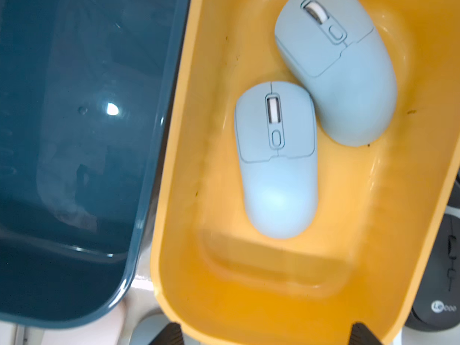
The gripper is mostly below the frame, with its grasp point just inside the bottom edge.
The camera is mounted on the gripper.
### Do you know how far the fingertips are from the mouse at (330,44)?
16.1 centimetres

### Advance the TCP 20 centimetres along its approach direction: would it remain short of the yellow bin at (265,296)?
No

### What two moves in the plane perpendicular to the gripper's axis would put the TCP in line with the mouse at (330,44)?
Right: 3.8 centimetres / up: 10.0 centimetres

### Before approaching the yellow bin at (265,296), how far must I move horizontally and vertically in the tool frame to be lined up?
Left: 0.3 centimetres / down: 7.0 centimetres

